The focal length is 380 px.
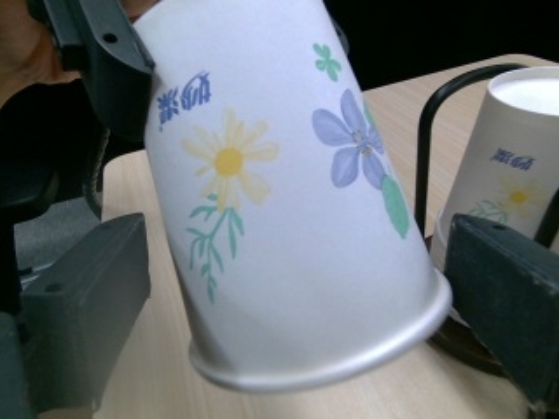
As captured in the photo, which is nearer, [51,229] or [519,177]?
[519,177]

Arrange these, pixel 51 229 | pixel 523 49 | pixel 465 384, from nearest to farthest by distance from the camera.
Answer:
pixel 465 384 < pixel 523 49 < pixel 51 229

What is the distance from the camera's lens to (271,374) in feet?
0.252

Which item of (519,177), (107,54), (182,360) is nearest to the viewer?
(107,54)

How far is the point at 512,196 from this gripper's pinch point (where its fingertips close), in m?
0.109

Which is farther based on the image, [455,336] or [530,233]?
[455,336]

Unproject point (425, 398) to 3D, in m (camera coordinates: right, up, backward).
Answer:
(0.075, -0.097, -0.198)

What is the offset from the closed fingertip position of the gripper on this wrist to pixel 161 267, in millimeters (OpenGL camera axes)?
(-96, -40, -181)

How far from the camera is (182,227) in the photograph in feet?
0.274

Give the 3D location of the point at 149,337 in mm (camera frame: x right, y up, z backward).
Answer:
(-85, -84, -244)

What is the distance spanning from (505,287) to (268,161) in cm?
5.3

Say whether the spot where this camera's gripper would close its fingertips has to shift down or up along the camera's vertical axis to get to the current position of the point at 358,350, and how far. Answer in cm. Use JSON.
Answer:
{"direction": "down", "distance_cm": 2.1}

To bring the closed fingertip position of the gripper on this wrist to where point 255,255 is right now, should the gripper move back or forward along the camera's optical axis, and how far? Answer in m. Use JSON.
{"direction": "back", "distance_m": 0.037}

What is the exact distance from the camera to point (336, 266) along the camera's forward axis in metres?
0.075

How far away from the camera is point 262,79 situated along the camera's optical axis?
77 mm

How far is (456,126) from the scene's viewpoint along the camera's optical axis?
418 mm

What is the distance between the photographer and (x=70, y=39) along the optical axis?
0.085 m

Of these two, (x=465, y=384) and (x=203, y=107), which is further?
(x=465, y=384)

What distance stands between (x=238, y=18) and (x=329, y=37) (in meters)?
0.022

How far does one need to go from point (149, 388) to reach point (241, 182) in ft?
0.623

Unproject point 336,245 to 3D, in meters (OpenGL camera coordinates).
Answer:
(0.011, -0.007, -0.076)

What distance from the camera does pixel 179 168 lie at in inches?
3.22

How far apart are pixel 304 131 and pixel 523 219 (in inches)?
5.30

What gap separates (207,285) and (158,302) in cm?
20.4

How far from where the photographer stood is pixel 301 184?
0.076 meters

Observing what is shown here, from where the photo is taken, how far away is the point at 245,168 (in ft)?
0.252
